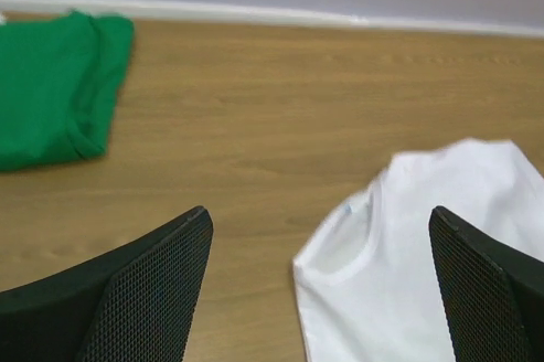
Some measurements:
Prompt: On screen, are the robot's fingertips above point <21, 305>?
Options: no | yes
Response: yes

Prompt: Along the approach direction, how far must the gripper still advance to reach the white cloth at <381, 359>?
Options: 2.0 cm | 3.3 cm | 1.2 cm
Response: 3.3 cm

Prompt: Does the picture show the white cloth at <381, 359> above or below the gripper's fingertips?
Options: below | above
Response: below

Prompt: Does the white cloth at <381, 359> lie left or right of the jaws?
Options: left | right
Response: right

